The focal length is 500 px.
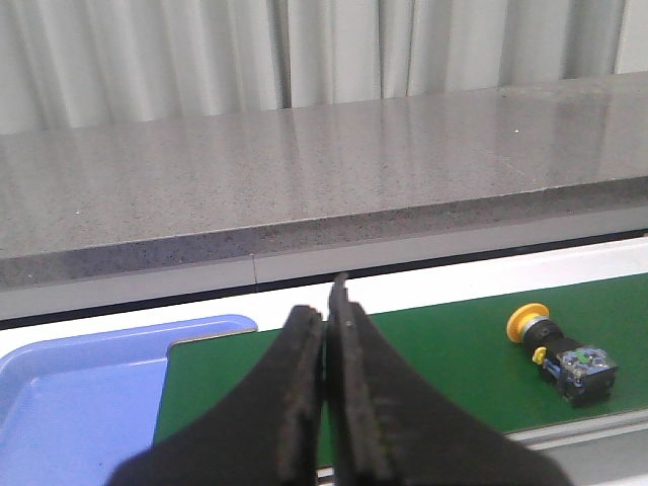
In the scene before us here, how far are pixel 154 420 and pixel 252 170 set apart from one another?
42.9cm

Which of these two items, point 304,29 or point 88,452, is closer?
point 88,452

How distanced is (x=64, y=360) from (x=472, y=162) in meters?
0.590

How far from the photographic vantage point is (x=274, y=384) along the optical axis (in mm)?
80

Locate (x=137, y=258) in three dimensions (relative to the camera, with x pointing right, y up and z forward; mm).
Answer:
(-221, -45, 588)

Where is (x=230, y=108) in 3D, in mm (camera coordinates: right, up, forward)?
(-228, 269, 1198)

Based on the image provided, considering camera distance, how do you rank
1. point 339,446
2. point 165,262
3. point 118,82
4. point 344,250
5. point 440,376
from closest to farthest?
point 339,446 → point 440,376 → point 165,262 → point 344,250 → point 118,82

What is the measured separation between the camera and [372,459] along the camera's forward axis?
0.065 metres

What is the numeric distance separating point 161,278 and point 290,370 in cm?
56.2

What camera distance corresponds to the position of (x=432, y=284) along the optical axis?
0.630m

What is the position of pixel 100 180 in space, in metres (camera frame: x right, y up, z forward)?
(-0.353, 0.063, 0.787)

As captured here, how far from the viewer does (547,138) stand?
2.719ft

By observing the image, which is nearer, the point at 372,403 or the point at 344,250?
the point at 372,403

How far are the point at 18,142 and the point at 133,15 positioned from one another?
359 millimetres

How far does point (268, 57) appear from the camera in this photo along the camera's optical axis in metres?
1.146

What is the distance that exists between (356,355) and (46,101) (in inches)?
48.84

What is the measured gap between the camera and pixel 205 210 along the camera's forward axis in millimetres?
652

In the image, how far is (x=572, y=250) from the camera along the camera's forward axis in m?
0.677

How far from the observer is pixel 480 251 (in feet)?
2.198

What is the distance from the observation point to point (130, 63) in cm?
111.5

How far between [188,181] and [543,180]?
1.657 feet

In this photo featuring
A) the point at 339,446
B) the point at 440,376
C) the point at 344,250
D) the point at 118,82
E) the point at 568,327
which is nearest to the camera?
the point at 339,446

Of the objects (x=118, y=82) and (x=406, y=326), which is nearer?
(x=406, y=326)
